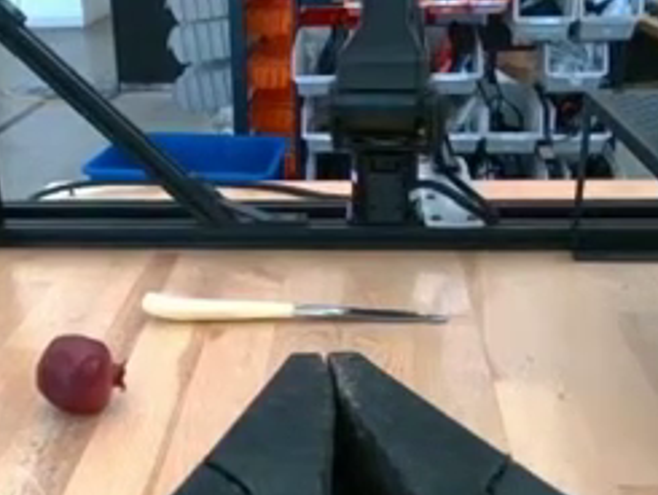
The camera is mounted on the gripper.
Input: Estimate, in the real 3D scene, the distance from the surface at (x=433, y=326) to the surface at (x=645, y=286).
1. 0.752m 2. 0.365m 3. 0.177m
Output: 3. 0.177m
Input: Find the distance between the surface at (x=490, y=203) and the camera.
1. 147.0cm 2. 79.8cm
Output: 2. 79.8cm
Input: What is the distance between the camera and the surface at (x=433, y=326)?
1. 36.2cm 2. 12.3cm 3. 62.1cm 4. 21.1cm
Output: 3. 62.1cm
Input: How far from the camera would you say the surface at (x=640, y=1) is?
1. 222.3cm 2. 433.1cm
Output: 1. 222.3cm
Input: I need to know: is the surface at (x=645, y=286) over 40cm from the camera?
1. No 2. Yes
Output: 2. Yes
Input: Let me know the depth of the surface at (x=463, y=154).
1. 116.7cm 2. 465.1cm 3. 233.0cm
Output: 3. 233.0cm
